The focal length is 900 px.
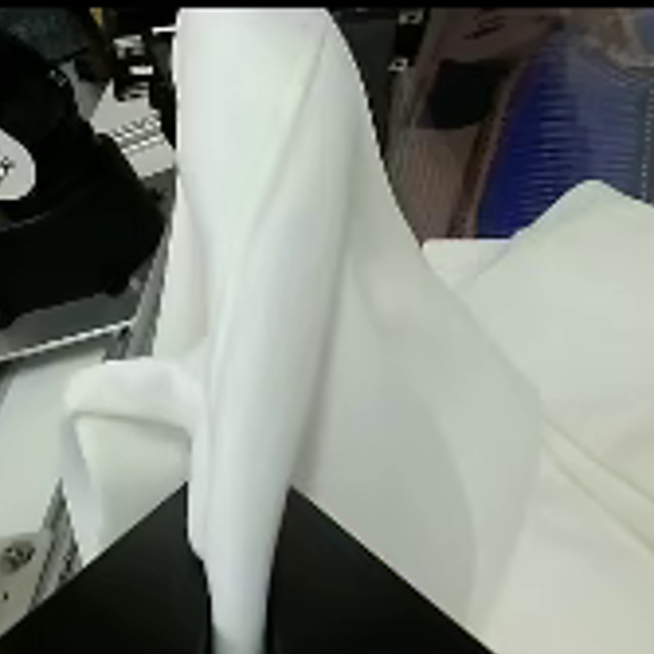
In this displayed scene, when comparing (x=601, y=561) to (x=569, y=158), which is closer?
(x=601, y=561)

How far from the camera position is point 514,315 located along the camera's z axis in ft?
1.55

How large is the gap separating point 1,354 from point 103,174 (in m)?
0.15

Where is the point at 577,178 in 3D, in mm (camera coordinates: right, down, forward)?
(145, -86, 550)

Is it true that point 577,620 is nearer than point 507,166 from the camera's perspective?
Yes

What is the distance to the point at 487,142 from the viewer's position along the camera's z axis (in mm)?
616

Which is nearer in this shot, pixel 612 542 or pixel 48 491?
pixel 612 542

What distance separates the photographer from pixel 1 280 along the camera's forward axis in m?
0.63

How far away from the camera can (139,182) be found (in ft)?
2.17

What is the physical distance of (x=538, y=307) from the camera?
47.3 cm

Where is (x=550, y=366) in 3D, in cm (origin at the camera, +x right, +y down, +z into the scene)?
(10.6, 1.9, 44.5)

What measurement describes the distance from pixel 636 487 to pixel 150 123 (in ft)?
2.11

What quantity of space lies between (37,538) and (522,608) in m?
0.27

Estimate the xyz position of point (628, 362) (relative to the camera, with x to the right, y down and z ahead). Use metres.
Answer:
(0.138, 0.017, 0.430)

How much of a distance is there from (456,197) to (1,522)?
34.9cm

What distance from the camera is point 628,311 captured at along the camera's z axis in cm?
45.1

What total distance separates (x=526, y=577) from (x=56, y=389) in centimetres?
36.5

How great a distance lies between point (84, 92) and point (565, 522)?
884 mm

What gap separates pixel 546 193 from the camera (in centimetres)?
55.2

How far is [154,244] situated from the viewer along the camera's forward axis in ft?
2.16

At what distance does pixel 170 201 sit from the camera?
2.296 feet
